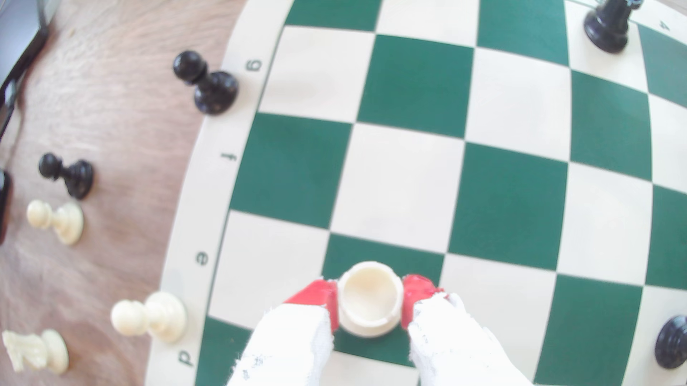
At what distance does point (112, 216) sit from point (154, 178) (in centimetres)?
2.7

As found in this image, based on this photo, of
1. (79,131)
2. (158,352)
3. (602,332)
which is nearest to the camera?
(602,332)

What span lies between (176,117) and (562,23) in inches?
6.26

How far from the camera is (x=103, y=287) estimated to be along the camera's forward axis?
0.149 m

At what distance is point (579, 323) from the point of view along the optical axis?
0.399 feet

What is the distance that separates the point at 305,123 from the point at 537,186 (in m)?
0.081

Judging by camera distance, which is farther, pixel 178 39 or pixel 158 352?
pixel 178 39

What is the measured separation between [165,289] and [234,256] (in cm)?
3.2

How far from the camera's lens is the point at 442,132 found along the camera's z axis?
142mm

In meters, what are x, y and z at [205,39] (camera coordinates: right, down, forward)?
(-0.066, -0.070, 0.167)

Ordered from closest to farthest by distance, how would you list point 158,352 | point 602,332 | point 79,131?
1. point 602,332
2. point 158,352
3. point 79,131

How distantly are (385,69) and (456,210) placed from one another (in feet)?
0.183

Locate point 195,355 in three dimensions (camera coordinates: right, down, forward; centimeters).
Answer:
(-5.8, 5.4, 13.8)

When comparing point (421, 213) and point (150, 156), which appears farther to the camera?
point (150, 156)

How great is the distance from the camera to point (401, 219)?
138 millimetres

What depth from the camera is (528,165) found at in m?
0.136

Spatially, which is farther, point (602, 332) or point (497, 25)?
point (497, 25)

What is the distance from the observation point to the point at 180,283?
0.473 feet

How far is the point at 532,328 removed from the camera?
0.407 ft

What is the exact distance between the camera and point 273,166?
14.8cm

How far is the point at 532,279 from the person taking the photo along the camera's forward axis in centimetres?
12.8

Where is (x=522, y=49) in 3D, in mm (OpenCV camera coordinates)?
(60, -56, 145)

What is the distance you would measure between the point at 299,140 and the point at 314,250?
1.49 inches
